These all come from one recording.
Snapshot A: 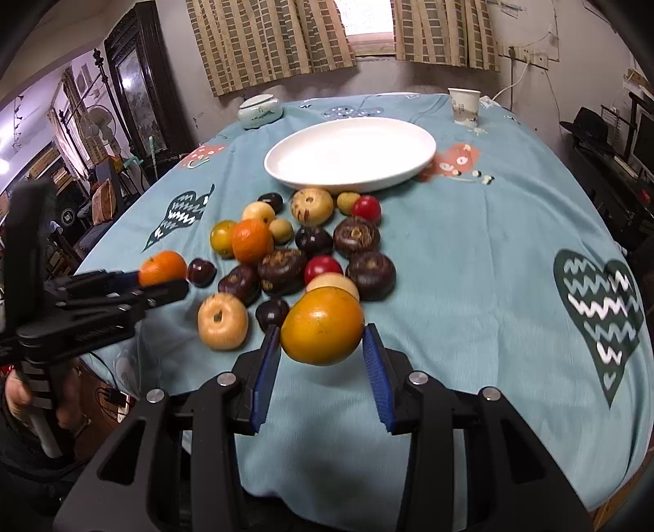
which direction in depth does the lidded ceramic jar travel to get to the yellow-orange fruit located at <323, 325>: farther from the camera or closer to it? closer
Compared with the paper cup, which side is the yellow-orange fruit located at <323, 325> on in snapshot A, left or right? left
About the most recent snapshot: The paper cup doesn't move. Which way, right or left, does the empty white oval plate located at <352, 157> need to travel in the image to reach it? right
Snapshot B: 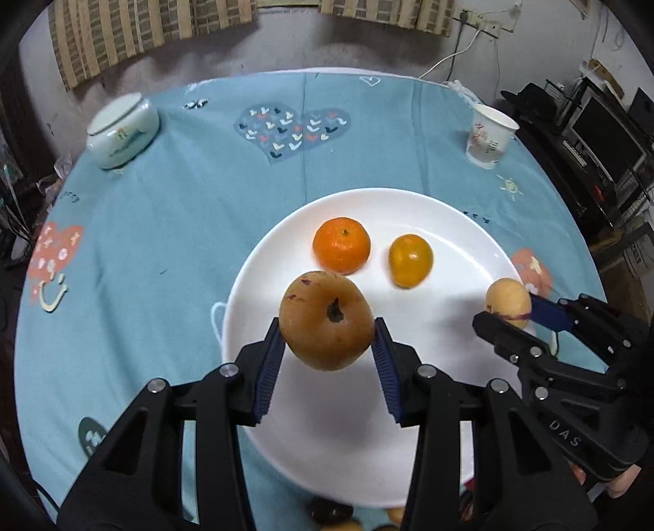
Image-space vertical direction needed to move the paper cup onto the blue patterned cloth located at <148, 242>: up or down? down
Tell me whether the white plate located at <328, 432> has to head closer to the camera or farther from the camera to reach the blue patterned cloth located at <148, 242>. farther
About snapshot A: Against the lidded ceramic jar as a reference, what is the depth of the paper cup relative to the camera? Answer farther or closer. closer
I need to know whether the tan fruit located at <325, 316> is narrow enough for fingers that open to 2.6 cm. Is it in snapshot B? no
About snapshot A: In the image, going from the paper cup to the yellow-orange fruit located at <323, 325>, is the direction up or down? down
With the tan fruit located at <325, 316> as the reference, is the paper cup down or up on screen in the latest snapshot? up
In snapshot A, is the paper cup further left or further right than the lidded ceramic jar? right
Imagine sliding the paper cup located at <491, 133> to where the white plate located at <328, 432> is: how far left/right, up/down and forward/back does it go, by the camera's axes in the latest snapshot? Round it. left by 22 cm, then down by 29 cm, then back by 11 cm
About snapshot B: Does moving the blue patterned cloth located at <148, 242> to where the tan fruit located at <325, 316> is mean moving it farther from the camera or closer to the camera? closer
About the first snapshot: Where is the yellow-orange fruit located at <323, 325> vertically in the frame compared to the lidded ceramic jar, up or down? down
